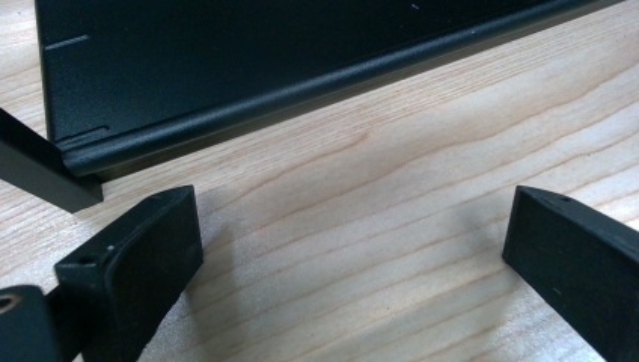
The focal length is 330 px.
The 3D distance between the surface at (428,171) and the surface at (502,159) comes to 0.028 m.
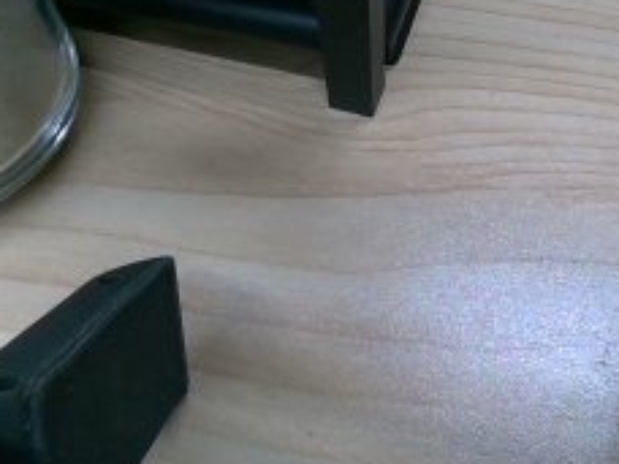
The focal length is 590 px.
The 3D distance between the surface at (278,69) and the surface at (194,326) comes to 0.067 m.
